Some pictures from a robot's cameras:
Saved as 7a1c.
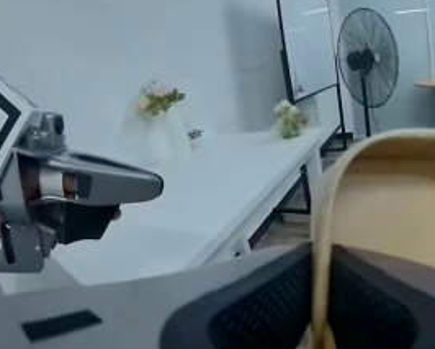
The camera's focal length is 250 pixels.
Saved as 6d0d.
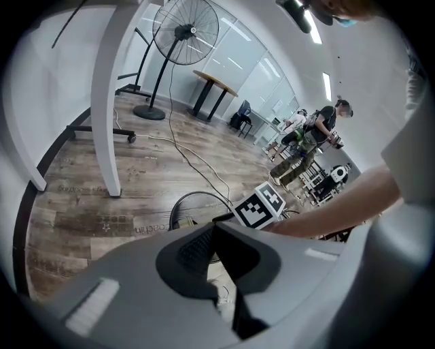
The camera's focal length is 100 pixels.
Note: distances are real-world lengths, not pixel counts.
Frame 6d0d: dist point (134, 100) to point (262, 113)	370.7 cm
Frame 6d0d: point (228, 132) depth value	224.4 cm
